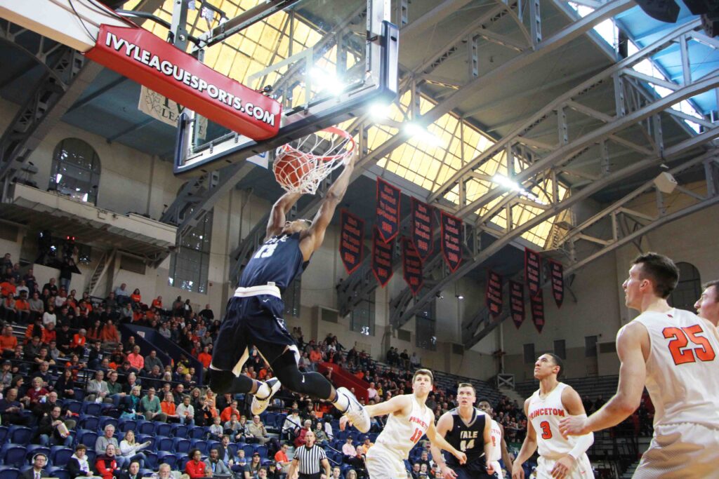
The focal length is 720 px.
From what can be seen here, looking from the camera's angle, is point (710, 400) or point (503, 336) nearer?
point (710, 400)

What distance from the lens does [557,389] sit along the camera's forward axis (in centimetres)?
753

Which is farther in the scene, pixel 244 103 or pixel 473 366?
pixel 473 366

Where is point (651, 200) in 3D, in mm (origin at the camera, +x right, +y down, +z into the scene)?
(14060, -1895, 34469)

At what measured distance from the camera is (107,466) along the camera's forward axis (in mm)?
11664

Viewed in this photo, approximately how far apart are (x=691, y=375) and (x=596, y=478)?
2357cm

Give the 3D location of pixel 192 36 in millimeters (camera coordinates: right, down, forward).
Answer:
(-1769, -2143, 7555)

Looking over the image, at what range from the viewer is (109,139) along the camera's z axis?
23.2 metres

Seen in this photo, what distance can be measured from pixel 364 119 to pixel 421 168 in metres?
7.69

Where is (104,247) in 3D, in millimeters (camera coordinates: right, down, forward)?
(-8007, 243, 22500)

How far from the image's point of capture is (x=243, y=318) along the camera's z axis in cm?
580

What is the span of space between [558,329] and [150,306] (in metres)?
22.0

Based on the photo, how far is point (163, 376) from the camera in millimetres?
16953

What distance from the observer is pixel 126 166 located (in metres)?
23.6

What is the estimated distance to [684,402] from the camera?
12.4 feet

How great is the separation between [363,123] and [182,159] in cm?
1403

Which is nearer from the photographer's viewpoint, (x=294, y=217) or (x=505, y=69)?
(x=505, y=69)

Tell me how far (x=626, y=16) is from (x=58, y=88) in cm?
1727

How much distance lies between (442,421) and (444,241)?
59.0ft

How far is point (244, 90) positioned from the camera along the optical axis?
7.67m

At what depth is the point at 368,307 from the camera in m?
31.2

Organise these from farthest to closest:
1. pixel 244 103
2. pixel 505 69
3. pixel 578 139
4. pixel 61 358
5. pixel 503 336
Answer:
pixel 503 336, pixel 578 139, pixel 505 69, pixel 61 358, pixel 244 103

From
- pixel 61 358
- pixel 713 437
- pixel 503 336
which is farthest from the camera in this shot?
pixel 503 336
